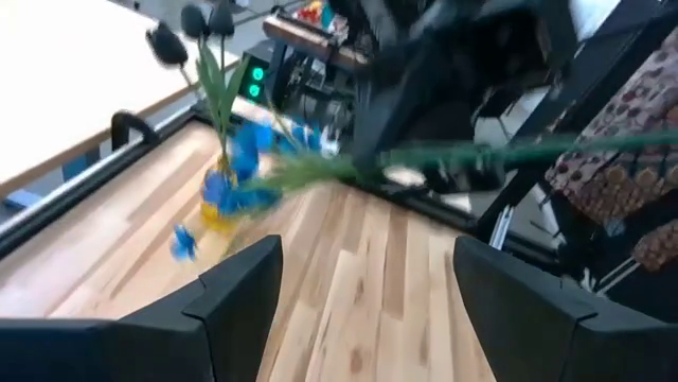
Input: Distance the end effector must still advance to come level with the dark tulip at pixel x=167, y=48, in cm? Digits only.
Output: 29.8
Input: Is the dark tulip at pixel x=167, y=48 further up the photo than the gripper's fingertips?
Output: yes
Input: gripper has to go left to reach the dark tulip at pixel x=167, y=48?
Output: yes
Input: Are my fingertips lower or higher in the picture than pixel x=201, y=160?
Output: lower
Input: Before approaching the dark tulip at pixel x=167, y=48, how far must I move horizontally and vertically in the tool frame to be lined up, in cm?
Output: left 19.7, up 7.7
